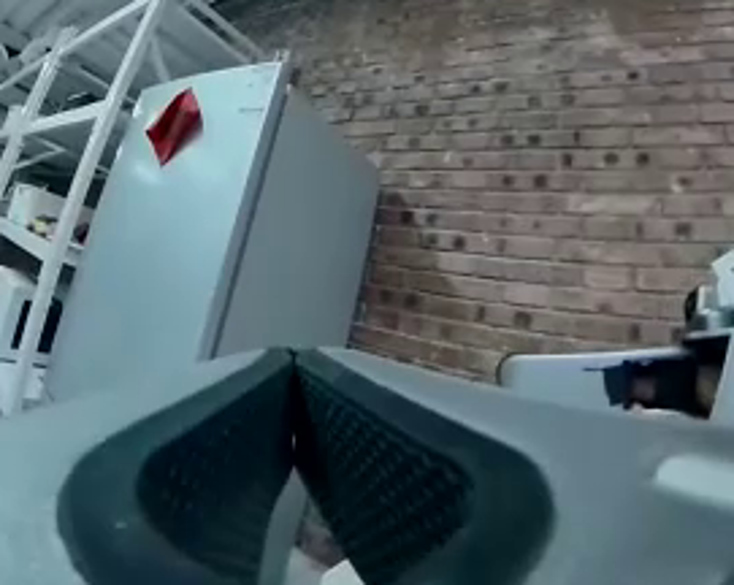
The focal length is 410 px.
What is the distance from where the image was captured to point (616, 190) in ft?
3.13

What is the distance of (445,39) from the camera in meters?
1.19

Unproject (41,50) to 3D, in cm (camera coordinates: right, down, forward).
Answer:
(-202.3, -138.0, 171.1)

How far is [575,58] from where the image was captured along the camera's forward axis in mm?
1005

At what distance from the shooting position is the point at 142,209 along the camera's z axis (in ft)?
2.59

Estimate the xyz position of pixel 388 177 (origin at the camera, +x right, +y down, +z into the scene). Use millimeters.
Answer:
(74, -348, 1239)

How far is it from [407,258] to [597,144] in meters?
0.59

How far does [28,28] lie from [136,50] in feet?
12.58

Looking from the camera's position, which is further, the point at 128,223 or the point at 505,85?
the point at 505,85

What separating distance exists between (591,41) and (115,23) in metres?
1.58

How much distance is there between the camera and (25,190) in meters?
1.09

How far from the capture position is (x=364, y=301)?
4.027ft

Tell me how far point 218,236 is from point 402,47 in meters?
1.03

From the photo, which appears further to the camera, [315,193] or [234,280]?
[315,193]

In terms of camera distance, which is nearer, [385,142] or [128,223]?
[128,223]

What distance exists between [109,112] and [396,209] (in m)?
0.87

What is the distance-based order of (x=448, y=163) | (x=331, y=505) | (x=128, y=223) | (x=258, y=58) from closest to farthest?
(x=331, y=505) < (x=128, y=223) < (x=448, y=163) < (x=258, y=58)

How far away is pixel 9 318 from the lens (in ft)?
3.33

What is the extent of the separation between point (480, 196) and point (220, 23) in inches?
40.52

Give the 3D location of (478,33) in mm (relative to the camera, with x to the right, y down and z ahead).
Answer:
(397, -800, 1142)

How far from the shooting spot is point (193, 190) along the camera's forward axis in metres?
0.72

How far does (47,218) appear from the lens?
1.05 m

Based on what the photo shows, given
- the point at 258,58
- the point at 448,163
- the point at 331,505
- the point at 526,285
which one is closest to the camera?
the point at 331,505
